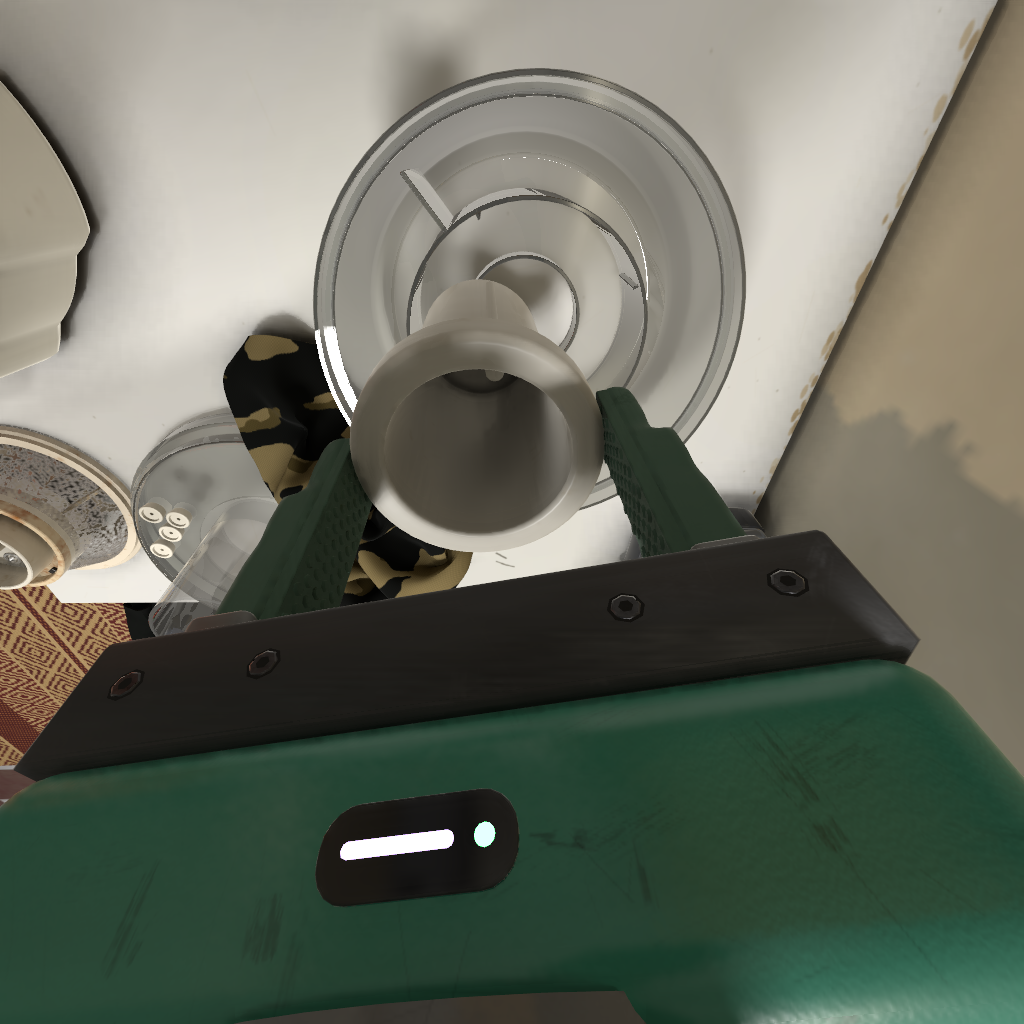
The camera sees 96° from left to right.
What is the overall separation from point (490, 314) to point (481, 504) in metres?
0.07

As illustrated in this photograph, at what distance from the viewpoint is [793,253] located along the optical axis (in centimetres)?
26.1

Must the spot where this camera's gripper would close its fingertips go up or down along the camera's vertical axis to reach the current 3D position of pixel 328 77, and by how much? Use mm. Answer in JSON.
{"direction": "up", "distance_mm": 173}

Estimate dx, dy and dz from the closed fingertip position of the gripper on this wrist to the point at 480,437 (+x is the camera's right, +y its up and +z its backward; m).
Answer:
(-0.004, 0.010, -0.055)

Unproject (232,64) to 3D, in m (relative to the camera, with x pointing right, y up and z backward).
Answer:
(-0.124, 0.199, -0.203)

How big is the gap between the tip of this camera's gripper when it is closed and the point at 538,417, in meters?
0.05

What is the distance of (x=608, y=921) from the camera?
0.119 feet

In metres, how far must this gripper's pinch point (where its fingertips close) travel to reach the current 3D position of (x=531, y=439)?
0.04

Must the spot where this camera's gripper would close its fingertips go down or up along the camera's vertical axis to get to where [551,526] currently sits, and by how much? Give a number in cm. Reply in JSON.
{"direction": "down", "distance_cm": 2.8}

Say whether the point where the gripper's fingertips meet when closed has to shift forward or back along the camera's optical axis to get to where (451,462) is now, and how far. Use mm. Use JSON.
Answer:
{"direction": "forward", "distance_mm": 34}

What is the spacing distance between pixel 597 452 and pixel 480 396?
0.12 m

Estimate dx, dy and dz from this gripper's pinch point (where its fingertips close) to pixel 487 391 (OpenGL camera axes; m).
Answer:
(-0.003, 0.040, -0.091)

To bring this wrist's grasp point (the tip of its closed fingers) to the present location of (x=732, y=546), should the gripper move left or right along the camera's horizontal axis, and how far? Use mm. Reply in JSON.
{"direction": "right", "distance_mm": 42}

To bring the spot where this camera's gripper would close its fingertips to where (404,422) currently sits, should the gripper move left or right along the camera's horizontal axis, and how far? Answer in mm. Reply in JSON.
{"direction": "left", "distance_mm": 29}

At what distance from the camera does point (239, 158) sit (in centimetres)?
22.4

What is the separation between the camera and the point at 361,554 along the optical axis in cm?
31.8

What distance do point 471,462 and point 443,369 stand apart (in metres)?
0.07

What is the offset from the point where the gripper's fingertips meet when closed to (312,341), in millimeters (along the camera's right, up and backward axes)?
(-111, 80, -128)

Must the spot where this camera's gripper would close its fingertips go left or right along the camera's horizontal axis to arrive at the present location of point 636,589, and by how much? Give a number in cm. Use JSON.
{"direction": "right", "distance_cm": 2.7}

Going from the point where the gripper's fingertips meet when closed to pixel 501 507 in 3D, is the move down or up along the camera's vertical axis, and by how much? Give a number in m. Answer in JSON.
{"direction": "down", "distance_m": 0.022}
